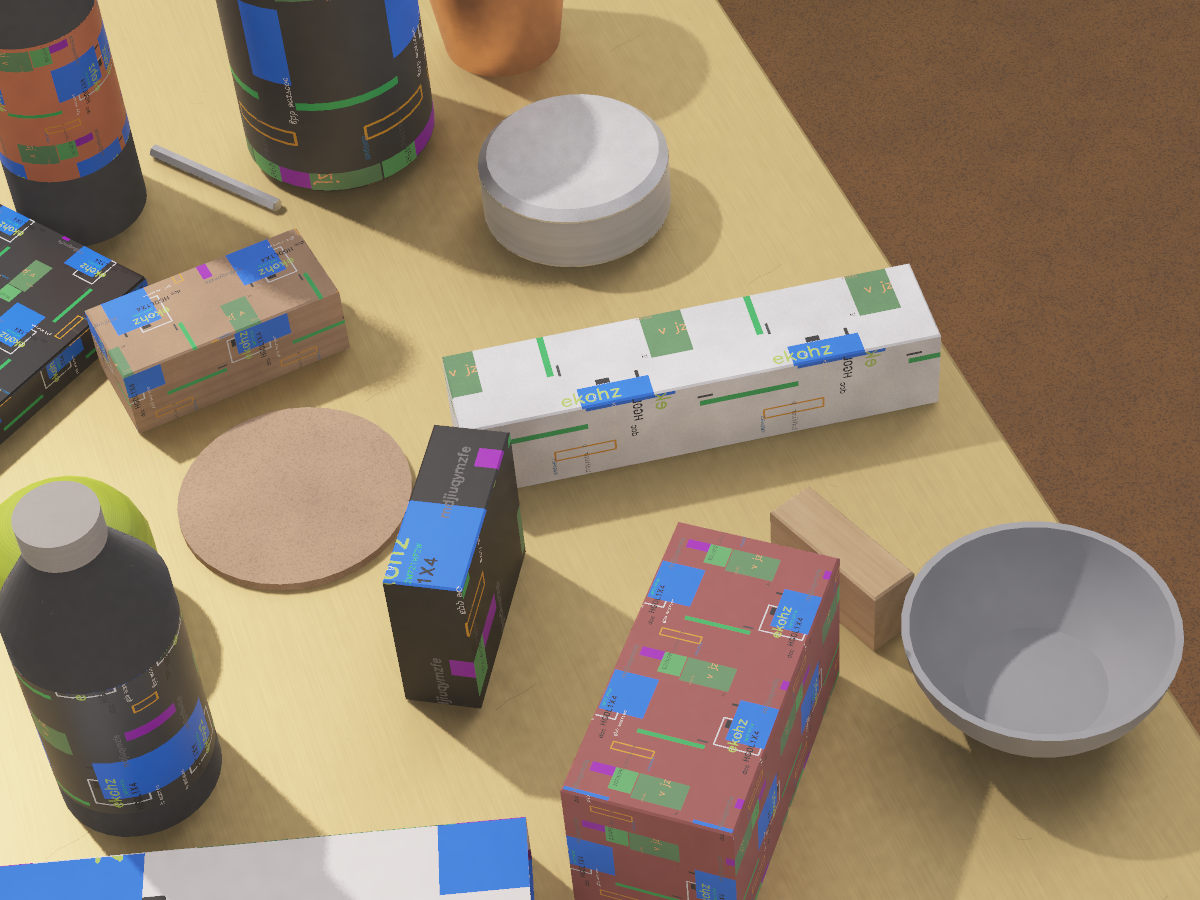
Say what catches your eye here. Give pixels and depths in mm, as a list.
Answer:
- bottle (106, 667): 893 mm

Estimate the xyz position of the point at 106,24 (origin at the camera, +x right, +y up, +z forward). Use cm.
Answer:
(-24.6, 21.2, 129.6)

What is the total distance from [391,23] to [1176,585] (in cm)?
116.5

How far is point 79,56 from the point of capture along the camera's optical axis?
44.00 inches

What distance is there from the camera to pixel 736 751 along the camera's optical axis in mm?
888

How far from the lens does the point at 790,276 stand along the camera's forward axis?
114.3 centimetres

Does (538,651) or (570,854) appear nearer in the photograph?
(570,854)

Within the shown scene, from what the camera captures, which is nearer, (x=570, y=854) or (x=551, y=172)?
(x=570, y=854)

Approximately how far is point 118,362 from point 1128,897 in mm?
463

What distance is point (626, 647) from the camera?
92.1 cm

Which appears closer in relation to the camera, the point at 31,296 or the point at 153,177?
the point at 31,296

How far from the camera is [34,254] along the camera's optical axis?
1156 mm

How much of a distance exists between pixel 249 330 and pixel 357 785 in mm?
221

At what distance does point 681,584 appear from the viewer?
93.9 centimetres

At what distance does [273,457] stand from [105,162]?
17.4 centimetres

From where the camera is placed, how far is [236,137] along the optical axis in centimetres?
123.1

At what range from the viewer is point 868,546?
0.994m

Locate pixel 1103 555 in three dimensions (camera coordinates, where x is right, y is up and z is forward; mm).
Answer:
(190, -40, 984)
